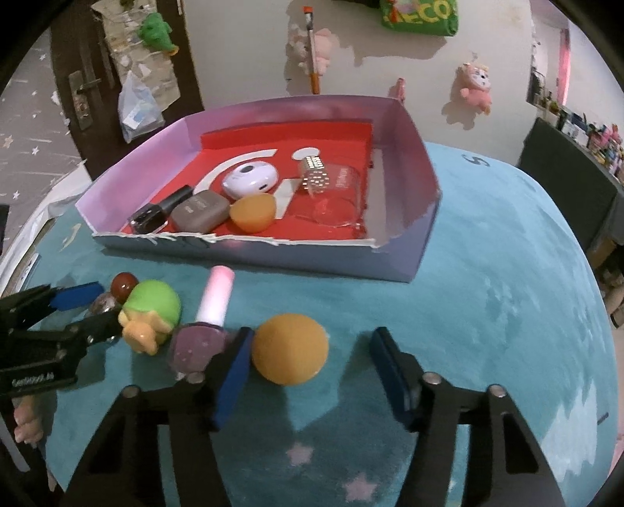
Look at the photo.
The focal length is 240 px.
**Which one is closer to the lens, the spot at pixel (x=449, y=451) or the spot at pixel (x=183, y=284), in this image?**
The spot at pixel (x=449, y=451)

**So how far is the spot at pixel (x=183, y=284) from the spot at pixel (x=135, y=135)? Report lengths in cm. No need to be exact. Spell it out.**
Ninety-four centimetres

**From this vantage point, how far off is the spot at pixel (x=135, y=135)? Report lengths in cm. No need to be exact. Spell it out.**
Sixty-three centimetres

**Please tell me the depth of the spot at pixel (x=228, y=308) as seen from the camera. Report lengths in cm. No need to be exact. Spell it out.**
Fourteen centimetres

